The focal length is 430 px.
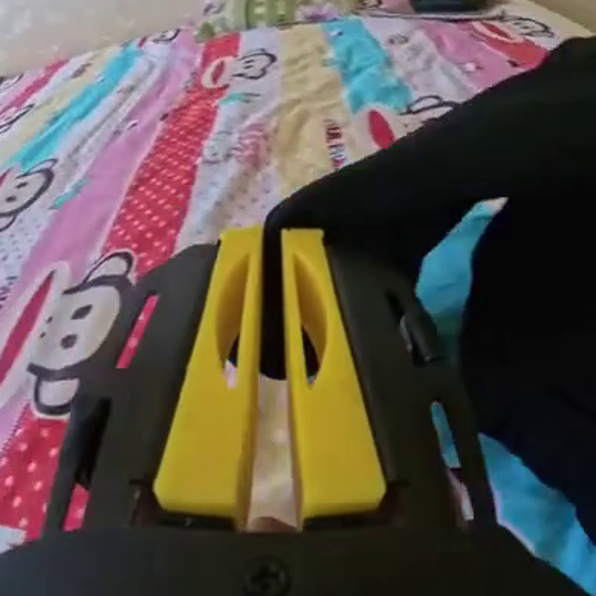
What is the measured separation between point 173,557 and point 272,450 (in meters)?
0.230

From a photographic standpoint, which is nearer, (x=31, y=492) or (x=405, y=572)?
(x=405, y=572)

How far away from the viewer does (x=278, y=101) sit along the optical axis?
630mm

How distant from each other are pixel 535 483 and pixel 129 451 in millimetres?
253

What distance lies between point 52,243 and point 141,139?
25.1cm

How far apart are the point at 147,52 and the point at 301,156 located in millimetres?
815

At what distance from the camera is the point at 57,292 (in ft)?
1.328

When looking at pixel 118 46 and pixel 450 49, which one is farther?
pixel 118 46

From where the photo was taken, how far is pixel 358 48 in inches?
30.34

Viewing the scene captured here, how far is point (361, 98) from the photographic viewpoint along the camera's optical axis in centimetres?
60.4

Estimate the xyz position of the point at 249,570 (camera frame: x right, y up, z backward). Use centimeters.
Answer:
(-0.5, -3.5, -4.9)

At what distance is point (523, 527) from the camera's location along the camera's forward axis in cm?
21.5

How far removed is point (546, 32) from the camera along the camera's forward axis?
70.7 centimetres

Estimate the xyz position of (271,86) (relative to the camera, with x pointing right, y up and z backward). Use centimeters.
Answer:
(-4.2, 36.6, -68.6)

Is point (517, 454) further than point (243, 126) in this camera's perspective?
No

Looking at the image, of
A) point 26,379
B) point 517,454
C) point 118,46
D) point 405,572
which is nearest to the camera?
point 405,572

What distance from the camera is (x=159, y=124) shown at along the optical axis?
2.131 feet

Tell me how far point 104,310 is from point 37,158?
45.3 cm

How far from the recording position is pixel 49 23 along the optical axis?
106.6 cm

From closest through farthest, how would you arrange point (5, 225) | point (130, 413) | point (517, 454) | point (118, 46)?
point (130, 413)
point (517, 454)
point (5, 225)
point (118, 46)

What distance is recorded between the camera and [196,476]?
0.212 ft

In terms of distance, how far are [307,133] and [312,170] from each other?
0.306ft

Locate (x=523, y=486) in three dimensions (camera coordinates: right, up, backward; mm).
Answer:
(136, -115, -230)
